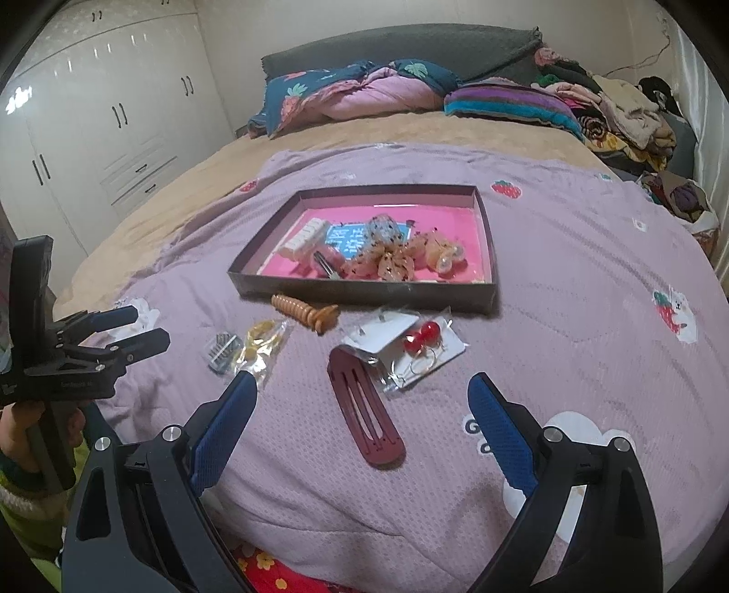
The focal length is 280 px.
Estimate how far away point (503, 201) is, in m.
0.399
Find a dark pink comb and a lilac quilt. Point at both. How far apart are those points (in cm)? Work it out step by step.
Dark pink comb: pixel (353, 386), depth ~ 22.3 cm
Lilac quilt: pixel (573, 299), depth ~ 24.3 cm
Gap across the image ~ 24.9 cm
Depth gap = 24.3 - 22.3 = 2.0 cm
Distance = sqrt(gap across the image**2 + depth gap**2) = sqrt(24.9**2 + 2.0**2) = 25.0 cm
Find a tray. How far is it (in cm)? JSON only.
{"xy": [454, 209], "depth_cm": 40.7}
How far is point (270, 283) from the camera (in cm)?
30.5
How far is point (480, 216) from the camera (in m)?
0.347
